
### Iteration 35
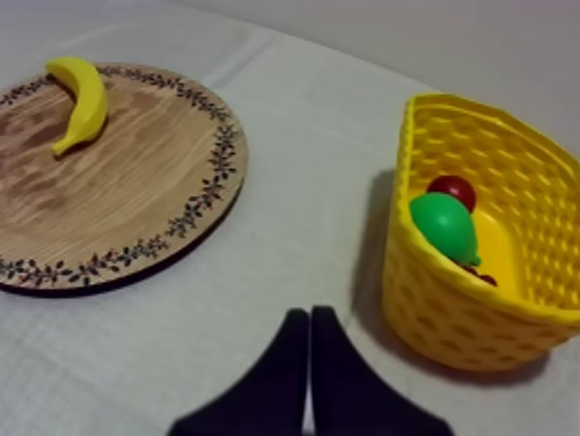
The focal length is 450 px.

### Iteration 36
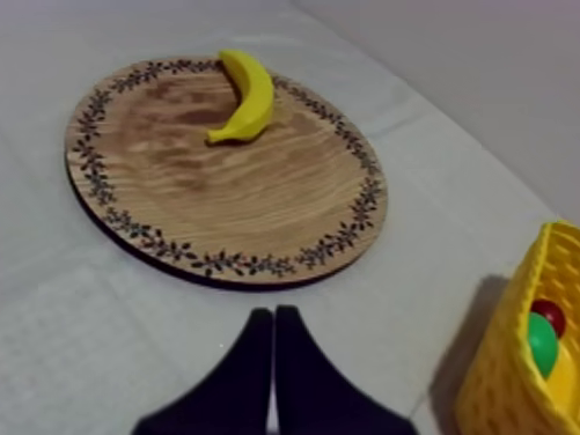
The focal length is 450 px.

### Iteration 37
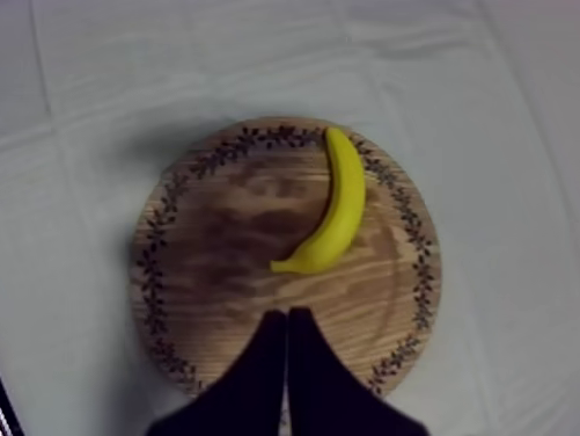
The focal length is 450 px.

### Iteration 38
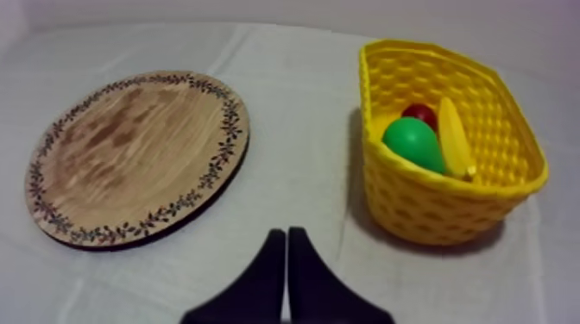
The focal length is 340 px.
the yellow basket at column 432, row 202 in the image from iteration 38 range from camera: 0.243 metres.
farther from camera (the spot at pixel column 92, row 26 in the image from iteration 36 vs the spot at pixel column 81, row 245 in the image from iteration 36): The spot at pixel column 92, row 26 in the image from iteration 36.
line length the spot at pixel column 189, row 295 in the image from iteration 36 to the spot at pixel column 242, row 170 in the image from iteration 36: 0.140 metres.
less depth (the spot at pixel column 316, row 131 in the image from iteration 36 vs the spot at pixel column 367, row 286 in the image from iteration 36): The spot at pixel column 367, row 286 in the image from iteration 36.
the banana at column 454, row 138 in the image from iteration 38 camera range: 0.339 metres.
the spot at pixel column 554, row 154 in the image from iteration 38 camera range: 0.404 metres.
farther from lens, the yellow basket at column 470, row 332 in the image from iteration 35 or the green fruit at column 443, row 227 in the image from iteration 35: The green fruit.
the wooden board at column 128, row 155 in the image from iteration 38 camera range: 0.365 metres.
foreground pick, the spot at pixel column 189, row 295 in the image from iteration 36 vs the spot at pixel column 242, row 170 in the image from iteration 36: The spot at pixel column 189, row 295 in the image from iteration 36.
